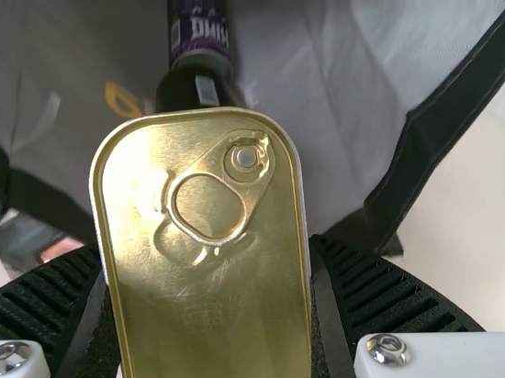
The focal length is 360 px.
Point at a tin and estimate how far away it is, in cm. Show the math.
Position in the image: (218, 321)
Edge pixels: (110, 289), (308, 267)
Size in pixels = √((308 − 110)² + (289 − 267)²) = 199 px
True size ≈ 5.3 cm
Depth = focal length × true size / size in pixels = 360 × 5.3 / 199 = 9.6 cm
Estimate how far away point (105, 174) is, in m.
0.093
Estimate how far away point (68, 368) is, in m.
0.068
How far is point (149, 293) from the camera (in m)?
0.095
